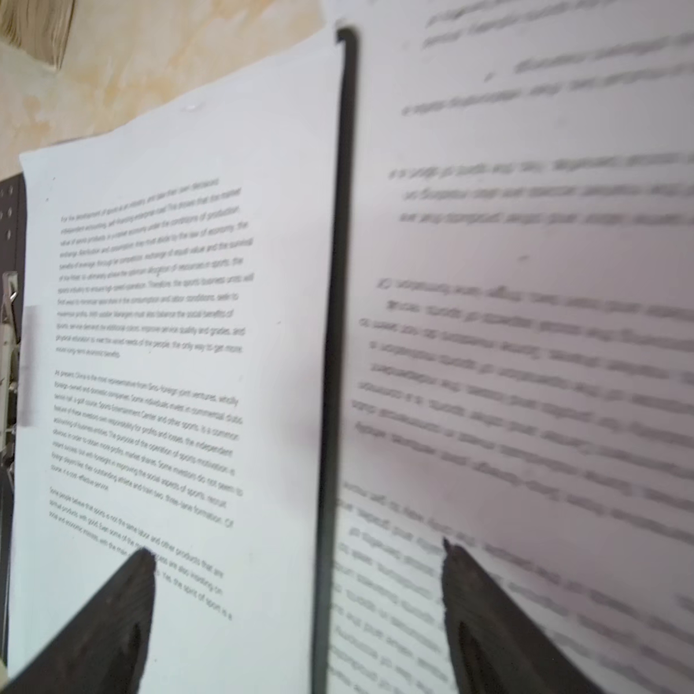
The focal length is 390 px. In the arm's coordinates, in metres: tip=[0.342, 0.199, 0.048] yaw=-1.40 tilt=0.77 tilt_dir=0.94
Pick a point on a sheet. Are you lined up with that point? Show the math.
Sheet: at (181, 210)
Going straight down, the gripper lands at: (357, 521)
Error right in the picture ≈ -0.082 m
Error up in the picture ≈ 0.113 m
Picture right, in the arm's axes = (cos(yaw), sin(yaw)) = (cos(-1.40), sin(-1.40)) = (0.170, -0.985)
Picture up, in the arm's axes = (-sin(yaw), cos(yaw)) = (0.985, 0.170)
Move = error right × picture right + error up × picture up = -0.082 × (0.170, -0.985) + 0.113 × (0.985, 0.170) = (0.097, 0.100) m
Goal = tip + move = (0.342, 0.199) + (0.097, 0.100) = (0.439, 0.299) m
Length of the move = √(0.097² + 0.100²) = 0.139 m
Lined up (within 0.02 m)? 0.139 ≥ 0.02, so no
